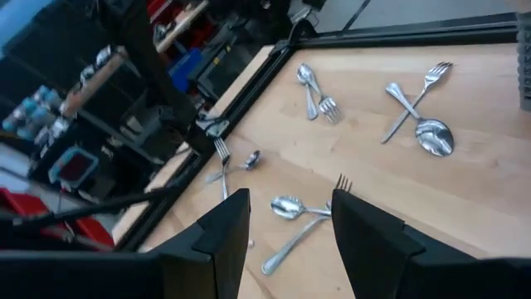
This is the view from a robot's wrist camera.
From the wrist camera view, how far is the shiny silver metal spoon at (288, 208) from the fingertips? Use cm.
33.5 cm away.
From the wrist camera view, how far is the silver handle at (274, 262) from the fingertips? Use cm.
32.9 cm away.
